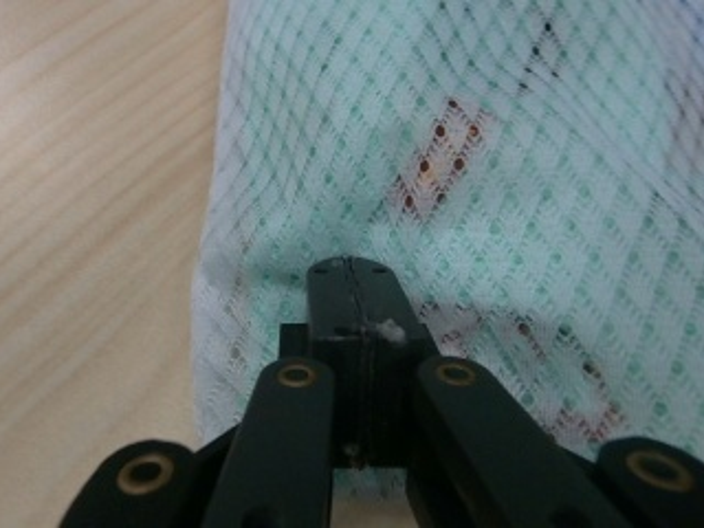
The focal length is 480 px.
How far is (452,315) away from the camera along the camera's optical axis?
0.105 meters

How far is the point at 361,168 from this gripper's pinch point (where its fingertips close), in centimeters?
3.5

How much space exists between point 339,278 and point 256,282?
0.91 inches

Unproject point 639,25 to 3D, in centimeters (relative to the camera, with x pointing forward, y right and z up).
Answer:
(15.8, 9.0, 7.5)

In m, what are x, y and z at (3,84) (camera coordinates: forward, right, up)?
(0.141, -0.110, 0.057)

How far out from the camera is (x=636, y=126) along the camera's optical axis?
141mm

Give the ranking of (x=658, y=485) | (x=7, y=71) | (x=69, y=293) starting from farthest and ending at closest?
(x=7, y=71) → (x=69, y=293) → (x=658, y=485)

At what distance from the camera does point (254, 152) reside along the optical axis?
0.132m

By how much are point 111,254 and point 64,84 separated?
6.4cm

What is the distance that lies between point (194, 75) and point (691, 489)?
151 mm

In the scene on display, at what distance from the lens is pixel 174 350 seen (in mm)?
107

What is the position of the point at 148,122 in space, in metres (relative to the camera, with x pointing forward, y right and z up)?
(0.138, -0.061, 0.043)

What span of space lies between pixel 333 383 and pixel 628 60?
145 millimetres

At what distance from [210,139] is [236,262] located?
0.040m

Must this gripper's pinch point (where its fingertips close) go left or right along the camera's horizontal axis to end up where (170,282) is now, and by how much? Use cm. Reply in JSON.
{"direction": "left", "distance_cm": 4.5}

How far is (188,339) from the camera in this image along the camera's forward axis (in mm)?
100

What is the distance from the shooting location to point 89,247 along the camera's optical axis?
0.395 ft

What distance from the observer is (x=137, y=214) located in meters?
0.125

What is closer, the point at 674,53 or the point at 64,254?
the point at 64,254

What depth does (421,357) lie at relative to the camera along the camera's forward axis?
8.0 cm

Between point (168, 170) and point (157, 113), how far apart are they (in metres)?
0.022

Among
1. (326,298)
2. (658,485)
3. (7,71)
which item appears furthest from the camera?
(7,71)

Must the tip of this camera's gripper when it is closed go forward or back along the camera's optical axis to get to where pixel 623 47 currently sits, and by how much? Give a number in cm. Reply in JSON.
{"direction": "forward", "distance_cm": 4.2}

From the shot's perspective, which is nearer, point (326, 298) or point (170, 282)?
point (326, 298)

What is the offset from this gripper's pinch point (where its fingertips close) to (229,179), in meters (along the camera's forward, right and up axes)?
(0.013, -0.032, 0.030)

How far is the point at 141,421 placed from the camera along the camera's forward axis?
0.105 metres
